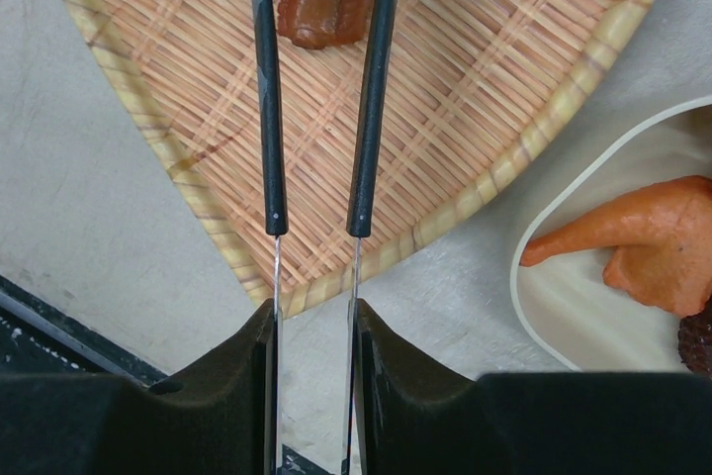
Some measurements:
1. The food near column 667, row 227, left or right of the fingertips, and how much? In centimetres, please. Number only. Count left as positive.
-12.1
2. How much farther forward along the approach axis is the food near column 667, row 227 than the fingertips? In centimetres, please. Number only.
2.1
